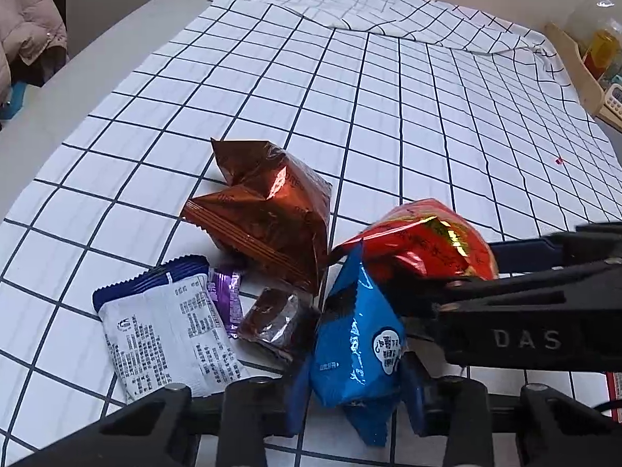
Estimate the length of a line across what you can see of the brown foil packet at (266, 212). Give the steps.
Real size ≈ 5.7 cm
Edges: (247, 255), (292, 156)
Size in pixels = √((292 - 247)² + (255 - 156)²) = 109 px
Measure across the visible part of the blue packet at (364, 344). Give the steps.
Real size ≈ 3.2 cm
Edges: (316, 340), (401, 348)
Size in pixels = √((401 - 316)² + (348 - 340)²) = 85 px
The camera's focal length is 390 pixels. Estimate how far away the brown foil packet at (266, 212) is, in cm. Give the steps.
Distance from the camera = focal length × real size / size in pixels = 390 × 5.7 / 109 = 20.4 cm
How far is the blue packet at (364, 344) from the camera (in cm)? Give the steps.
Distance from the camera = focal length × real size / size in pixels = 390 × 3.2 / 85 = 14.7 cm
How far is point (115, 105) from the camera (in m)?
0.26
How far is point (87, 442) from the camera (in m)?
0.06
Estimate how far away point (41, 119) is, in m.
0.22
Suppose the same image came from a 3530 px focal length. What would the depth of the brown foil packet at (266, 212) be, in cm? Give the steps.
Distance from the camera = focal length × real size / size in pixels = 3530 × 5.7 / 109 = 184.6 cm
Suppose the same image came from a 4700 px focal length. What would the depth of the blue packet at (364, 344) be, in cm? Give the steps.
Distance from the camera = focal length × real size / size in pixels = 4700 × 3.2 / 85 = 176.9 cm
